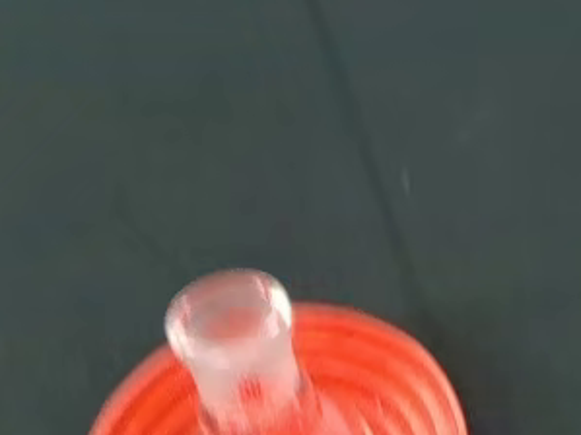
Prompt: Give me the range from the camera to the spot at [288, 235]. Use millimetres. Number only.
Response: 399

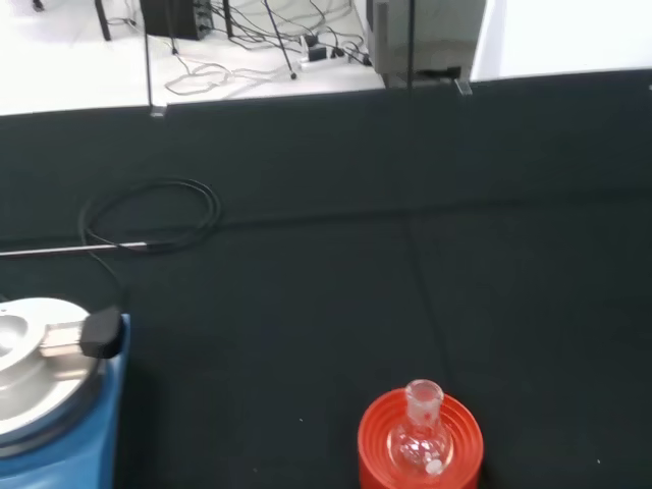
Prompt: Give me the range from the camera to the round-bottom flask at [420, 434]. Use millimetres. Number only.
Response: 464

